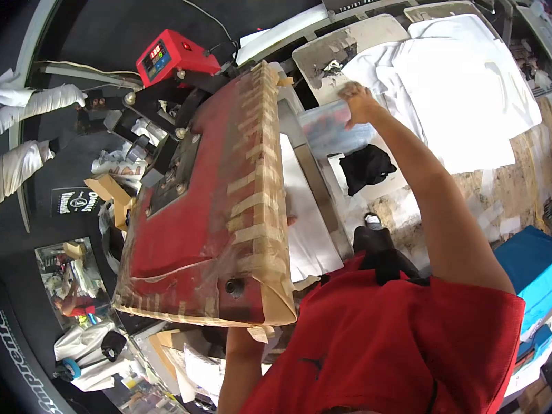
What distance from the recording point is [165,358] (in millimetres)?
1370

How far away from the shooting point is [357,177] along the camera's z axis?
550mm

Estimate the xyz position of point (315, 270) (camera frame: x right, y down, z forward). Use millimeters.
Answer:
(105, 172, 549)

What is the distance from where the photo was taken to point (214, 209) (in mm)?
222

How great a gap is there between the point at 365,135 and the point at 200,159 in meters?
0.46

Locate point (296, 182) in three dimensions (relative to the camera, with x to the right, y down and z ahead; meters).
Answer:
(0.051, -0.060, 0.519)

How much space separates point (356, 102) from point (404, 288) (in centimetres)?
43.4

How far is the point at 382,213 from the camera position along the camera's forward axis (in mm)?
1250

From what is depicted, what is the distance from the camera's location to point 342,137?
0.57m

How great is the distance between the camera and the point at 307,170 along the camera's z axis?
50.7 cm

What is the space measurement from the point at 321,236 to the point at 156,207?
381 millimetres

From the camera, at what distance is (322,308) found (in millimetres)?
368

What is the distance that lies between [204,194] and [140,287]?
184 millimetres

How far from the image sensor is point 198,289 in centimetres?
18.4

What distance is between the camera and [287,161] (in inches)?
20.35

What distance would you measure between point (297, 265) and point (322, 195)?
0.20m

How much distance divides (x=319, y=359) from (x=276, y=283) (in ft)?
0.60

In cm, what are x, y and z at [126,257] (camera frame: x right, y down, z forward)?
(-29.9, 10.2, 34.2)
